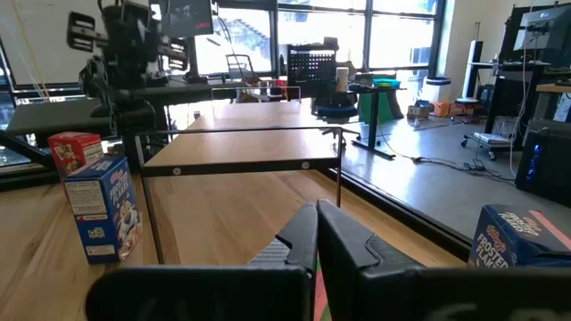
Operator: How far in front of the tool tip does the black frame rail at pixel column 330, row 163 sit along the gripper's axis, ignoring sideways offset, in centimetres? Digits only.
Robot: 18.0
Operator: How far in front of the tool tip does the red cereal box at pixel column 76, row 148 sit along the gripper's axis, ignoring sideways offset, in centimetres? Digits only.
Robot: 29.0
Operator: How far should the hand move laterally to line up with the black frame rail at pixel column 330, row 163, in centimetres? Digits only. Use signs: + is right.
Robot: +2.9
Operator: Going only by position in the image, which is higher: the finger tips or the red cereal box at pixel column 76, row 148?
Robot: the red cereal box at pixel column 76, row 148
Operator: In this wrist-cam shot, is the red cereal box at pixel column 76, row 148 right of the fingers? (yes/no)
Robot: no
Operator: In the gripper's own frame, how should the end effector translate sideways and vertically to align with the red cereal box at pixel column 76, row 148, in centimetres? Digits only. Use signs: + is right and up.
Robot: [-31.4, -6.9]
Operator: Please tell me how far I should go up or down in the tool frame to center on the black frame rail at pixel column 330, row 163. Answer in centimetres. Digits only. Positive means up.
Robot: -5.0
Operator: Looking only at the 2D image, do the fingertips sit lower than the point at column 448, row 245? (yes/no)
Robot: no
